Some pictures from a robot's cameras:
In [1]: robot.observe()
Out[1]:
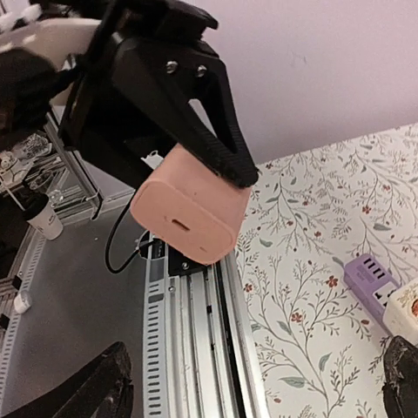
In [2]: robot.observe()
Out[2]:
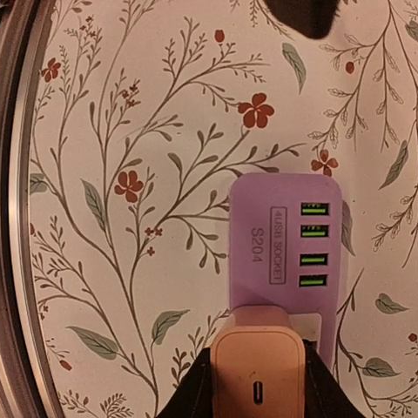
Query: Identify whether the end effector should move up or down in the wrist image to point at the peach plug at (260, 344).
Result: Up
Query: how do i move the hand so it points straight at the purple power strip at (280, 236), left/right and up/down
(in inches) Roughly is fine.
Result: Right: 0 in and up: 1 in
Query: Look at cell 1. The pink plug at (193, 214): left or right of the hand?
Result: Left
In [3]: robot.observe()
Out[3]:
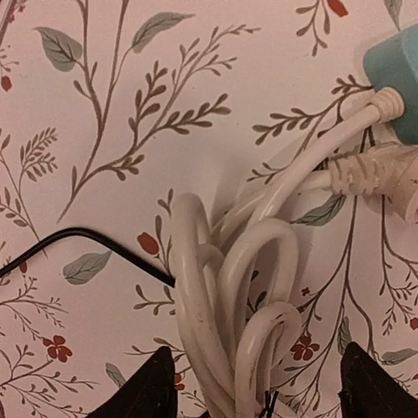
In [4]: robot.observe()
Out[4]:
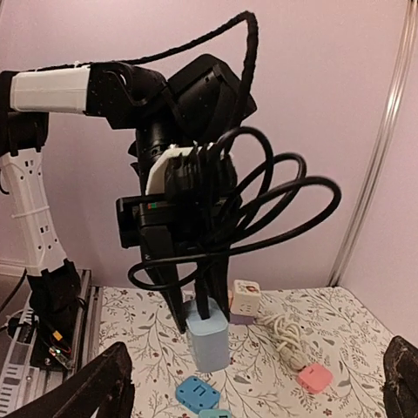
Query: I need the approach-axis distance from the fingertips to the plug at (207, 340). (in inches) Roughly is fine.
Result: 3 in
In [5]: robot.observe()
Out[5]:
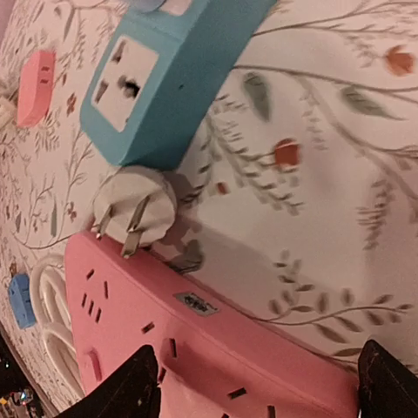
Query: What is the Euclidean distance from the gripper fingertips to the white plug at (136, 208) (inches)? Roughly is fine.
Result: 3 in
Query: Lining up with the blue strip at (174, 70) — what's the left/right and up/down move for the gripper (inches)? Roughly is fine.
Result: Left: 1 in and up: 4 in
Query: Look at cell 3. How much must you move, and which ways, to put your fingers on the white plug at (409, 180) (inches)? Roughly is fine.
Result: Right: 2 in, up: 2 in and forward: 1 in
